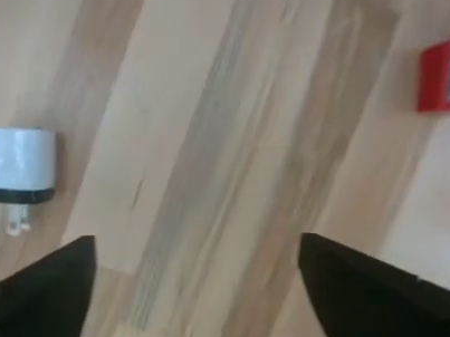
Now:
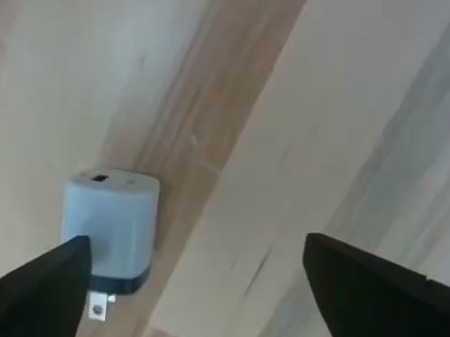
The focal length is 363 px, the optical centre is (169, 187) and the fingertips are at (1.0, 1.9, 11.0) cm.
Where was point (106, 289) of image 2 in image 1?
[17, 200]
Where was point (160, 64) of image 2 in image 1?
[53, 46]
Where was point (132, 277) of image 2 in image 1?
[36, 190]
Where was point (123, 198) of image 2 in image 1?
[26, 134]
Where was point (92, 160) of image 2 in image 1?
[4, 122]
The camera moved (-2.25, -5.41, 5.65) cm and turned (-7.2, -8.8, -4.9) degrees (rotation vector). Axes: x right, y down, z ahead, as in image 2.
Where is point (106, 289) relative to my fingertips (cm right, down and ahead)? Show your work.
Match in image 1: (17, 200)
Lens distortion: small
Corrected for the turn = (17, 200) rotated by (7.2, 8.8, 4.9) degrees = (80, 145)
Shift in y = 145 - 289 = -144 px
Pixels from centre = 145 - 187 = -42 px
Depth = (focal length · move down - pixels from centre · move ahead) / shift = (363 · (-5.41) - (-42) · 5.65) / (-144) = (-1963.83 - (-237.3)) / (-144) = -1726.53 / (-144) = 12.0 cm
Right of the camera = (x - centre x) · depth / focal length = (106 - 169) · 12.0 / 363 = -2.1 cm
Down from the camera = (y - centre y) · depth / focal length = (289 - 187) · 12.0 / 363 = 3.4 cm
Offset = (right, down, depth) - fingertips = (-2.1, 3.4, 12.0) - (1.0, 1.9, 11.0) = (-3.1, 1.5, 1.0) cm
Between the fingers? maybe
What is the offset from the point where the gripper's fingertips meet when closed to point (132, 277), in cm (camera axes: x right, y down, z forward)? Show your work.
Match in image 1: (36, 190)
Lens distortion: small
Corrected for the turn = (36, 190) rotated by (7.2, 8.8, 4.9) degrees = (98, 136)
Shift in y = 136 - 277 = -141 px
Pixels from centre = 136 - 187 = -51 px
Depth = (focal length · move down - pixels from centre · move ahead) / shift = (363 · (-5.41) - (-51) · 5.65) / (-141) = (-1963.83 - (-288.15)) / (-141) = -1675.68 / (-141) = 11.9 cm
Right of the camera = (x - centre x) · depth / focal length = (132 - 169) · 11.9 / 363 = -1.2 cm
Down from the camera = (y - centre y) · depth / focal length = (277 - 187) · 11.9 / 363 = 3.0 cm
Offset = (right, down, depth) - fingertips = (-1.2, 3.0, 11.9) - (1.0, 1.9, 11.0) = (-2.2, 1.1, 0.9) cm
Between the fingers? maybe
